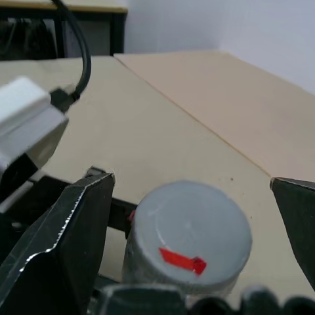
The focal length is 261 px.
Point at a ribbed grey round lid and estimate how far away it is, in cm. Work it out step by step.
Pixel: (189, 236)
Edges: (131, 226), (250, 252)
Size in pixels = sqrt((250 - 131)^2 + (252 - 226)^2) = 122 px
True size: about 4.4 cm
Distance from the camera = focal length * true size / size in pixels = 261 * 4.4 / 122 = 9.4 cm
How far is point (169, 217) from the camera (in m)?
0.097
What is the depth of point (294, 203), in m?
0.086
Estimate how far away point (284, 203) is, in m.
0.093
